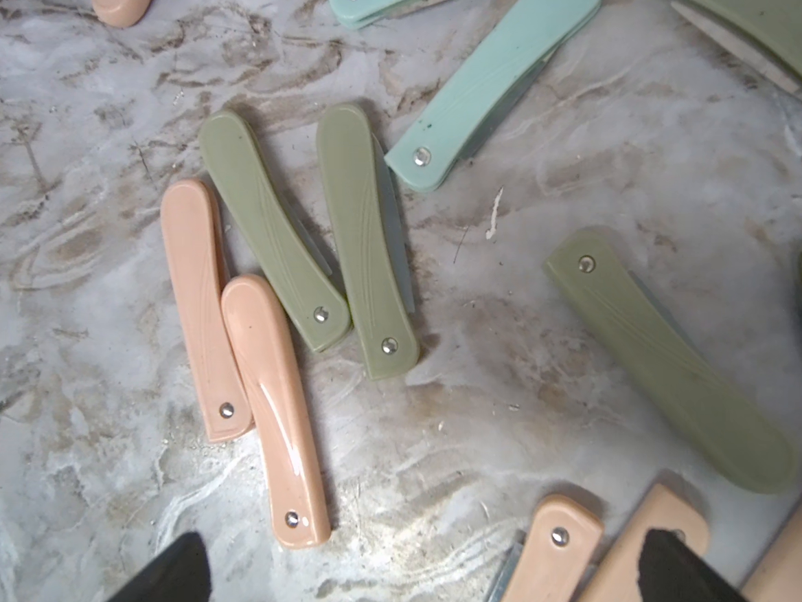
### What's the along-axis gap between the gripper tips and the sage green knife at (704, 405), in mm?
Around 57 mm to go.

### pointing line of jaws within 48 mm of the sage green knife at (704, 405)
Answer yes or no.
No

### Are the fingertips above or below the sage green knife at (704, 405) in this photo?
The fingertips appear below the sage green knife at (704, 405) in the photo.

